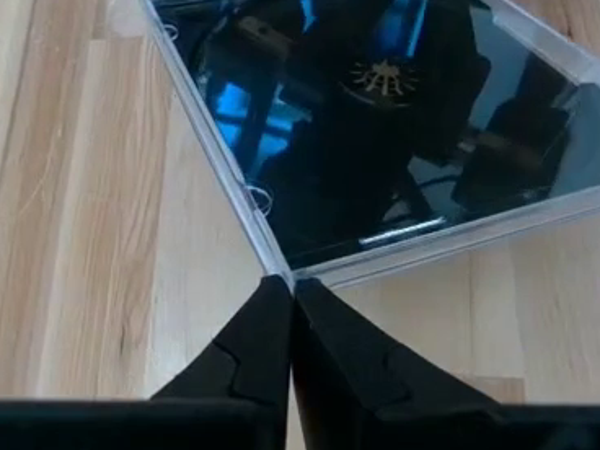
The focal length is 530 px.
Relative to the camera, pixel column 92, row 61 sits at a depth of 24.8 cm.
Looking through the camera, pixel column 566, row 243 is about 20.6 cm away.
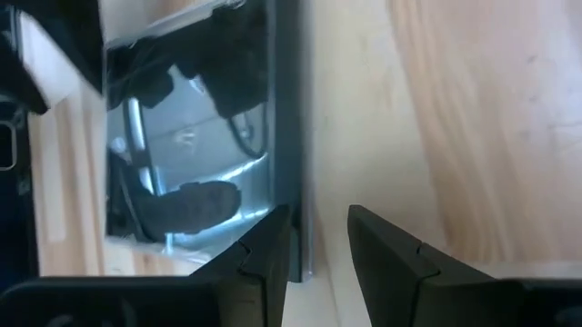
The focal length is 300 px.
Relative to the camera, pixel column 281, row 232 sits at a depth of 8.2 cm.
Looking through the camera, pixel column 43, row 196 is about 24.8 cm away.
